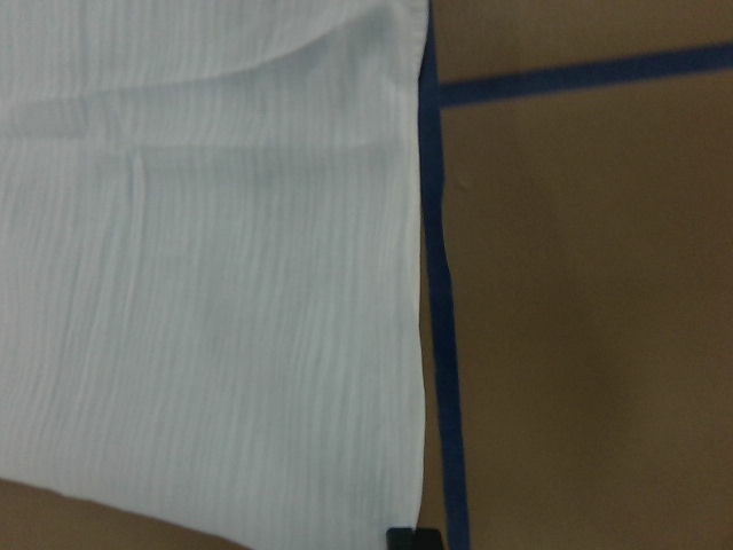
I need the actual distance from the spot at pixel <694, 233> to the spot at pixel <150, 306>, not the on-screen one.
21.8 centimeters.
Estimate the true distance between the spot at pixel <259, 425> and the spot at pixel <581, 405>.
12.9 centimeters.
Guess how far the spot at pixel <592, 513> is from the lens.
20.7 centimeters.
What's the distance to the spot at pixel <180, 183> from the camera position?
22.2 centimeters.
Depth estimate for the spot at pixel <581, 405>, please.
20.4 centimeters.
